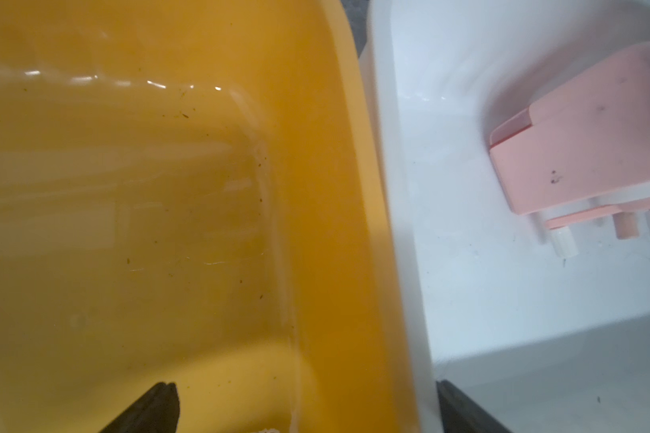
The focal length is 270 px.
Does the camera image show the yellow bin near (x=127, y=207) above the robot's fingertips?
yes
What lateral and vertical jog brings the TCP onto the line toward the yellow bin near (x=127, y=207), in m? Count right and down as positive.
-0.080, -0.045
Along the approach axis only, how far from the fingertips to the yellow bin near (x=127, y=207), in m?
0.055
